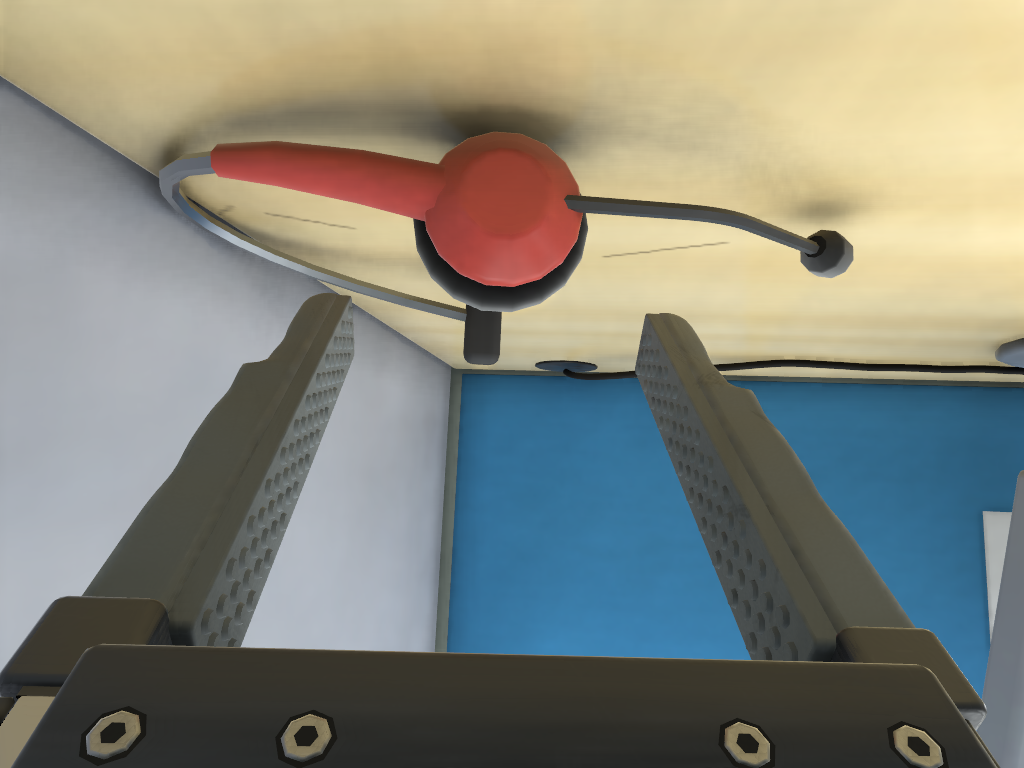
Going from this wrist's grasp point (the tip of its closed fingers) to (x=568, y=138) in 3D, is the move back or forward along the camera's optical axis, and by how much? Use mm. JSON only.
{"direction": "forward", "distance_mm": 26}

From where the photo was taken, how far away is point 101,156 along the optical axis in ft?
0.708

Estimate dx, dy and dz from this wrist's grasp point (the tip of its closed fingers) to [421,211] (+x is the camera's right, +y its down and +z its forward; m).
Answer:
(-0.021, -0.034, 0.011)

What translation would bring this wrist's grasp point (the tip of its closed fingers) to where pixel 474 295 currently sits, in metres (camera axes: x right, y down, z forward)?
(-0.007, -0.012, 0.020)

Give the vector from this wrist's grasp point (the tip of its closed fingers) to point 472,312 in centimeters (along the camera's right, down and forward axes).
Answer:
(-1.6, -2.2, 15.3)

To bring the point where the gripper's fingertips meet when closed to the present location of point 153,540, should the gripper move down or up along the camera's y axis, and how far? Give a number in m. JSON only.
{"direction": "down", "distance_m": 0.033}

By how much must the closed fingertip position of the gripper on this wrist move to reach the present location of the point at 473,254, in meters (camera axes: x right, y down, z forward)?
(-0.007, -0.022, 0.006)

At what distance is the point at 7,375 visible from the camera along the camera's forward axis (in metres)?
0.185

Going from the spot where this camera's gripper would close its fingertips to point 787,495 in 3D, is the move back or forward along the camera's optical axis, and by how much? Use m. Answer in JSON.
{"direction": "back", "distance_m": 0.065}

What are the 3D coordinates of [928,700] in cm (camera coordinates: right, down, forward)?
(3.9, 3.0, 6.1)

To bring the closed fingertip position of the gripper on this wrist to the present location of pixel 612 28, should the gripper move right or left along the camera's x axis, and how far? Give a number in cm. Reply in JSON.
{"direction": "right", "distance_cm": 2.6}

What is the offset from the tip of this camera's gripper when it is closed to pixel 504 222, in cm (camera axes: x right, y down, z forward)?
(0.1, -2.9, 0.3)

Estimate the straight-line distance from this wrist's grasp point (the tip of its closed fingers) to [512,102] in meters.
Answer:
0.063

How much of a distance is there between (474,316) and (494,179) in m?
0.150

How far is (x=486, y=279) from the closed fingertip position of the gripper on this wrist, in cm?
1.8

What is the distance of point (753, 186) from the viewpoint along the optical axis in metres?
0.220

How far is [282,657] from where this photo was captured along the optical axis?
0.060 m

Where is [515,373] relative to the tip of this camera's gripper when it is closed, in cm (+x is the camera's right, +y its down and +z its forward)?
(0.7, 0.2, 50.8)

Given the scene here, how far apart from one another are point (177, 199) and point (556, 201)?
0.149m

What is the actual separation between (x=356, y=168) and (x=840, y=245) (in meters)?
0.165
